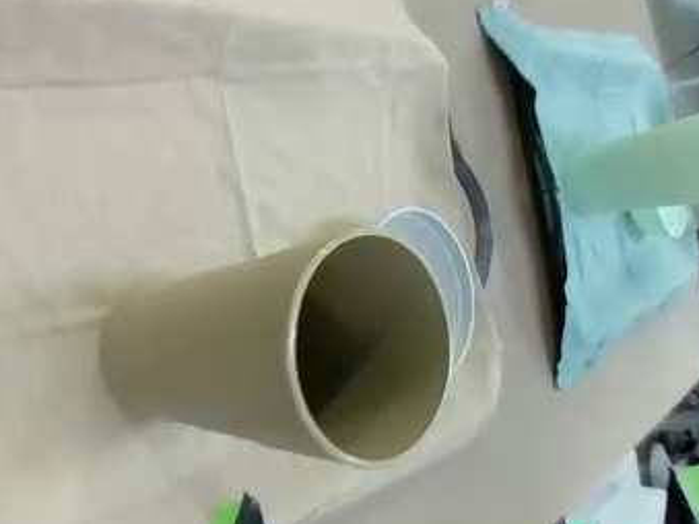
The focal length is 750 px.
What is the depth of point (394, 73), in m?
0.534
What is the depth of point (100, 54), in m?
0.358
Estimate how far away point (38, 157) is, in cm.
32.9
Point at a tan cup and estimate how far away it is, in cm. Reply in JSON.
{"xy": [281, 347], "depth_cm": 23.4}
